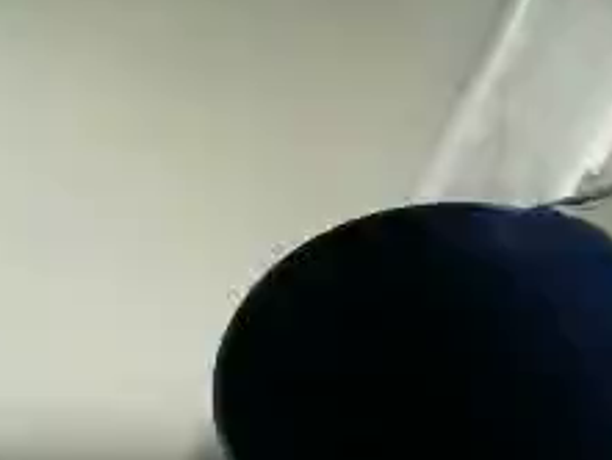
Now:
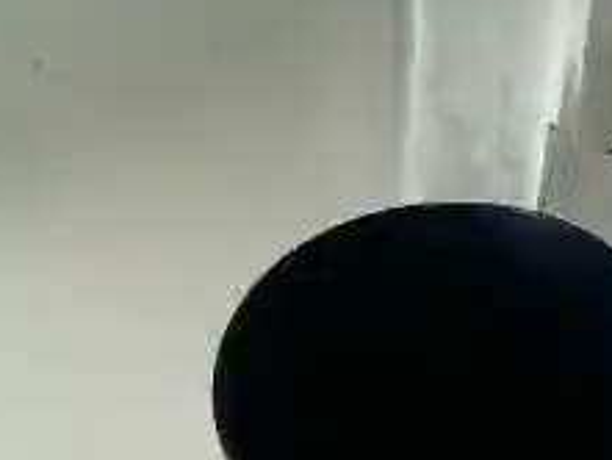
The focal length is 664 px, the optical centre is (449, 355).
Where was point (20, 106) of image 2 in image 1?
out of view
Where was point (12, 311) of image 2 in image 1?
out of view
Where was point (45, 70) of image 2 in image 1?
out of view
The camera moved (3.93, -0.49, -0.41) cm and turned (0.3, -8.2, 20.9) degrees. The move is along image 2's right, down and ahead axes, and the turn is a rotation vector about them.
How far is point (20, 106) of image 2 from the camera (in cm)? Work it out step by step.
Match in image 1: out of view, so can't triangulate
Depth ≈ 37.1 cm
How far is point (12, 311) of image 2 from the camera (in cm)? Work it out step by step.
Match in image 1: out of view, so can't triangulate
Depth ≈ 43.8 cm
